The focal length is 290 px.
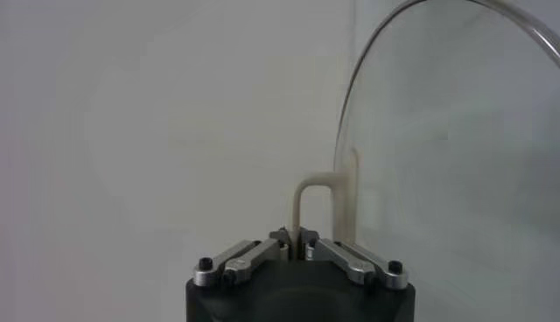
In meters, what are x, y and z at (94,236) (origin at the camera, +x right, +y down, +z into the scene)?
(-0.352, 0.140, 0.536)

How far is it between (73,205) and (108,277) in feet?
0.496

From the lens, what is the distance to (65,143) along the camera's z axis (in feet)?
1.718

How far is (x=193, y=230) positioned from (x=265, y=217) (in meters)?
0.134

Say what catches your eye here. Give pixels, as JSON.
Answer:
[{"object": "cover", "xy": [456, 157]}]

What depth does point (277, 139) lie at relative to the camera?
20.59 inches

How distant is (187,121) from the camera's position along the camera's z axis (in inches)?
20.35

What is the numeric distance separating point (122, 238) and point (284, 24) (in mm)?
496

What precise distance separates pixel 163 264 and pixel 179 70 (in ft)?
1.177

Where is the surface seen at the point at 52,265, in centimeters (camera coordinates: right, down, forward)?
(-43.2, 19.4, 53.6)

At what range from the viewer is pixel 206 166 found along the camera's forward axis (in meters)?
0.522

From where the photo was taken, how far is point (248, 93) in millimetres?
520

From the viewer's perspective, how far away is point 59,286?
1.765 ft

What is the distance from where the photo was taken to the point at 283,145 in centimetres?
52.4

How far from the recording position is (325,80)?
51.8 centimetres
